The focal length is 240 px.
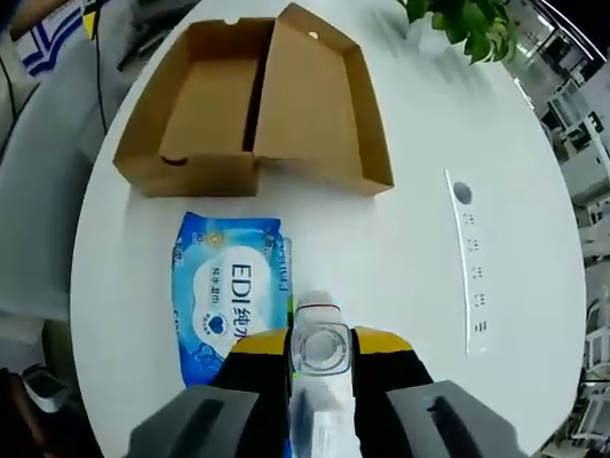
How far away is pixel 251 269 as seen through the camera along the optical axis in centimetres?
22.0

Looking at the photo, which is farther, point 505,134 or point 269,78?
point 505,134

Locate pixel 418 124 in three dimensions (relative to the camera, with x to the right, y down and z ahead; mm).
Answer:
(192, -181, 354)

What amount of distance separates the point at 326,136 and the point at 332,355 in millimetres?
236

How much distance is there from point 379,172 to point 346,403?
279 millimetres

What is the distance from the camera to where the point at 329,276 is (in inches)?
10.49

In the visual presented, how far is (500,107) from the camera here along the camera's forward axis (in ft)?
1.442

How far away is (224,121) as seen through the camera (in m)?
0.307

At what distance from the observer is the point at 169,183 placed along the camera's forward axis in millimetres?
234

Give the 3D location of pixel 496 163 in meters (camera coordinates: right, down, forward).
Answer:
(0.383, -0.132, 0.362)

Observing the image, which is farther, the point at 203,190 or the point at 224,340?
the point at 203,190

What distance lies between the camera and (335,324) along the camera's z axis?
107mm

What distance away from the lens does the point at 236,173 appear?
0.732ft

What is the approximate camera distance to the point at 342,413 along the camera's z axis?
21.9 cm

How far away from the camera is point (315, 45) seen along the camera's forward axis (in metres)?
0.316

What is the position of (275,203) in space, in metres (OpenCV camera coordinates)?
(-0.035, -0.030, 0.284)

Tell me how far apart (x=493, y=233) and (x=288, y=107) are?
36.7 cm

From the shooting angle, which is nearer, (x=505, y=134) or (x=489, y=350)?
(x=489, y=350)

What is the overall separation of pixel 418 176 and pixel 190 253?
312 millimetres

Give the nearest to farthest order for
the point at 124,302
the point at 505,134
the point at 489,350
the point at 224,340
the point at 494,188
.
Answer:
the point at 224,340 → the point at 124,302 → the point at 489,350 → the point at 494,188 → the point at 505,134

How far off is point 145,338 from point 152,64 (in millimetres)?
500

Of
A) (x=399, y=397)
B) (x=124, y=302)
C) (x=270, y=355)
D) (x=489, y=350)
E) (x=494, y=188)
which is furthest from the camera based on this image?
(x=494, y=188)

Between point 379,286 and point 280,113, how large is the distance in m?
0.222
